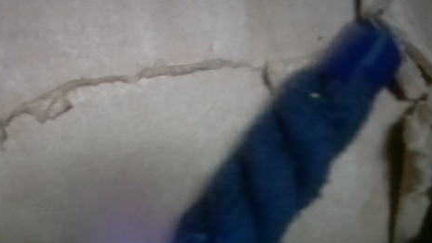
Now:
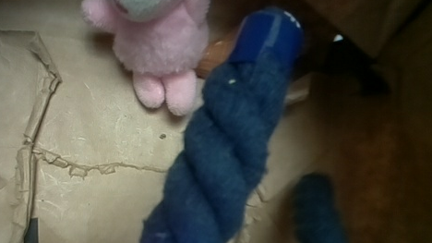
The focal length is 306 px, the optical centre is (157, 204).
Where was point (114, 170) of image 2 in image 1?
[68, 103]
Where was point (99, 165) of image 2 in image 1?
[28, 103]
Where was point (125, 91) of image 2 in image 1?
out of view
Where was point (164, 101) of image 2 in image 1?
out of view
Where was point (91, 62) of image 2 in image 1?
out of view
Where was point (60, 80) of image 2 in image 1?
out of view
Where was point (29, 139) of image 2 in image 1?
out of view
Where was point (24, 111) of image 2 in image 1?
out of view
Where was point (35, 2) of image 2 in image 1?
out of view
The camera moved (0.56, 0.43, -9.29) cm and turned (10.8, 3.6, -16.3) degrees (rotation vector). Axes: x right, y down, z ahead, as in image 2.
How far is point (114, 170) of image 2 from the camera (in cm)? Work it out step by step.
Match in image 1: (68, 103)
Lens distortion: small
With the camera's turn undone = (68, 103) rotated by (-10.8, -3.6, 16.3) degrees = (75, 140)
Shift in x = 75 - 114 = -39 px
Pixels from centre = 75 - 157 = -82 px
Depth = (focal length × move right - pixels from centre × move ahead) / shift = (306 × 0.56 - (-82) × (-9.29)) / (-39) = (171.36 - 761.78) / (-39) = -590.42 / (-39) = 15.1 cm
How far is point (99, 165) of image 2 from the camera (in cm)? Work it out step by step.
Match in image 1: (28, 103)
Lens distortion: small
With the camera's turn undone = (28, 103) rotated by (-10.8, -3.6, 16.3) degrees = (38, 128)
Shift in x = 38 - 99 = -61 px
Pixels from centre = 38 - 157 = -119 px
Depth = (focal length × move right - pixels from centre × move ahead) / shift = (306 × 0.56 - (-119) × (-9.29)) / (-61) = (171.36 - 1105.51) / (-61) = -934.15 / (-61) = 15.3 cm
